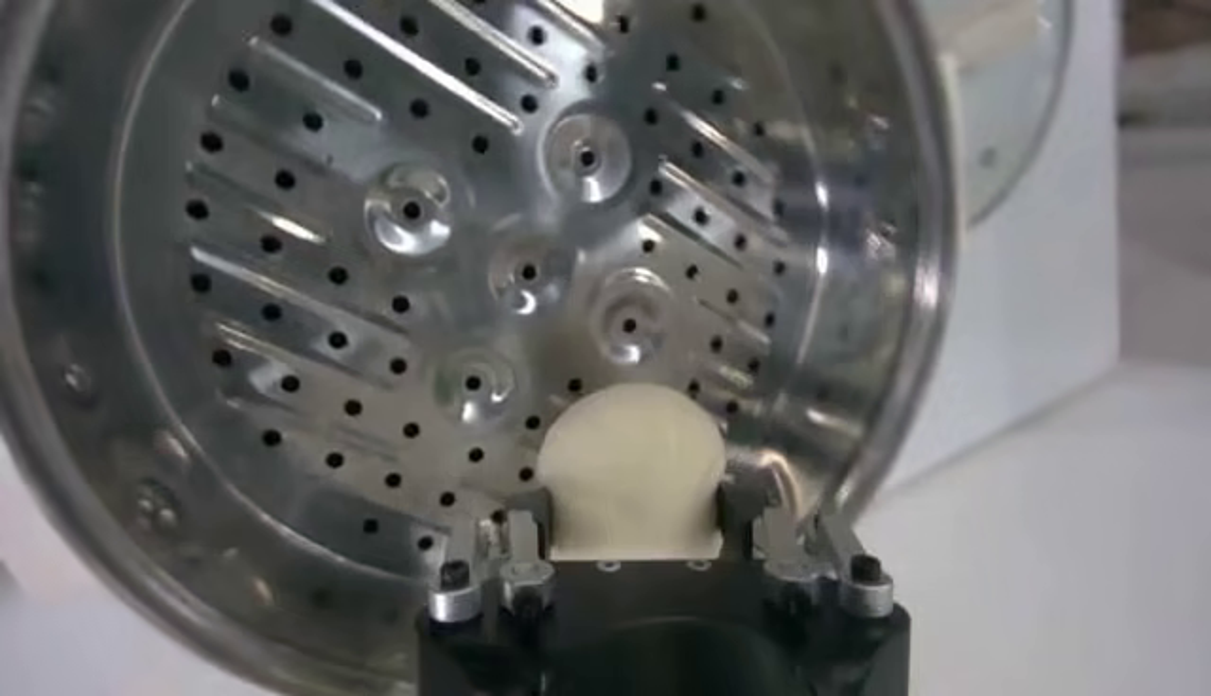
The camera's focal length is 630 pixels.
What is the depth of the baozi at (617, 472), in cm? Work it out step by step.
Real size: about 6.6 cm
Edges: (536, 472), (723, 472)
Size in pixels = 723 - 536 = 187 px
Distance = focal length * real size / size in pixels = 630 * 6.6 / 187 = 22.2 cm
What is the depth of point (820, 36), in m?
0.24
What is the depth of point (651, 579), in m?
0.15
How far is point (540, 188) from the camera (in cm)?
25.2
